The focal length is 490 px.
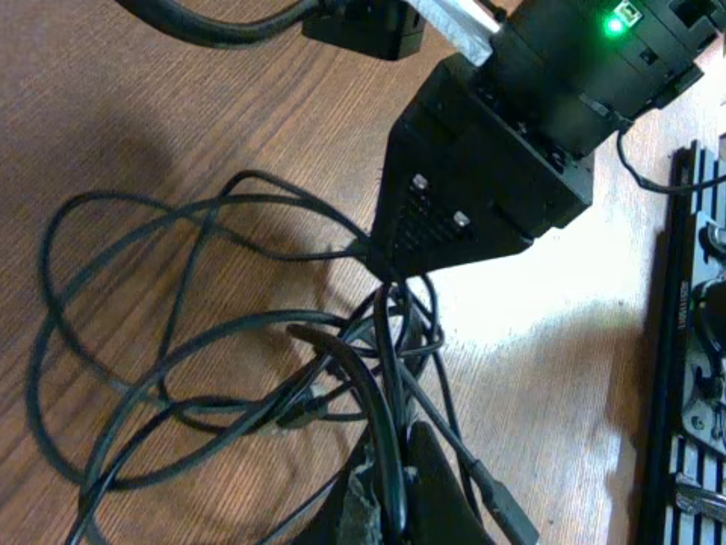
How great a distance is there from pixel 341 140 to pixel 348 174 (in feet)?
0.081

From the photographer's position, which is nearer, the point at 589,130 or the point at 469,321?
the point at 589,130

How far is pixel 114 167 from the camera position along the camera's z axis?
0.256 metres

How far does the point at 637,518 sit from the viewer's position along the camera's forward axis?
30.7 centimetres

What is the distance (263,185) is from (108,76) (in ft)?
0.314

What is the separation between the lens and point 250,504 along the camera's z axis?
0.750 feet

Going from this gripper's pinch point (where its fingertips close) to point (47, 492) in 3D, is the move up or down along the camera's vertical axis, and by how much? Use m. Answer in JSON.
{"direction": "down", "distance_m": 0.053}

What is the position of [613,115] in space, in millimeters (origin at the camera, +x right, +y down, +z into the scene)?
(86, -54, 160)

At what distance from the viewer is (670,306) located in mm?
375

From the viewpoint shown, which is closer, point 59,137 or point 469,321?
point 59,137

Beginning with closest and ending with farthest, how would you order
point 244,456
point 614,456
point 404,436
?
1. point 404,436
2. point 244,456
3. point 614,456

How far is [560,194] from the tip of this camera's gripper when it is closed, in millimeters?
102

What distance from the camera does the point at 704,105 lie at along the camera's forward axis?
523mm

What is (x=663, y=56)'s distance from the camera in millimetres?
143

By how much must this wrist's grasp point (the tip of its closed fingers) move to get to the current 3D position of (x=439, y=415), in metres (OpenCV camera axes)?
(0.034, 0.045, 0.173)

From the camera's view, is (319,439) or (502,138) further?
(319,439)

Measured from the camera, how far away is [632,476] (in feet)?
1.037

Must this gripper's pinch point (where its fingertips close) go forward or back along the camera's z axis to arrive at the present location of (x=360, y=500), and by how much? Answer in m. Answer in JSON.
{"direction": "back", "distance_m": 0.031}

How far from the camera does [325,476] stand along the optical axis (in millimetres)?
245

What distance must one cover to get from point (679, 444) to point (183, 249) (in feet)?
1.116

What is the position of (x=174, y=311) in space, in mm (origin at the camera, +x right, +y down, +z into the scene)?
(-89, 18, 243)

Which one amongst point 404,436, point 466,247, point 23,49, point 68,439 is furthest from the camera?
point 23,49

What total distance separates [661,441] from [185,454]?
0.303 metres

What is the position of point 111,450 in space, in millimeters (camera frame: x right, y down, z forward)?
(-106, 75, 217)

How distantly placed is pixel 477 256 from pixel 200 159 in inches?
6.51

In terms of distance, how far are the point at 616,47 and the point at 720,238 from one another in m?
0.329

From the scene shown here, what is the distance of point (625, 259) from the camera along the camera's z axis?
0.384 m
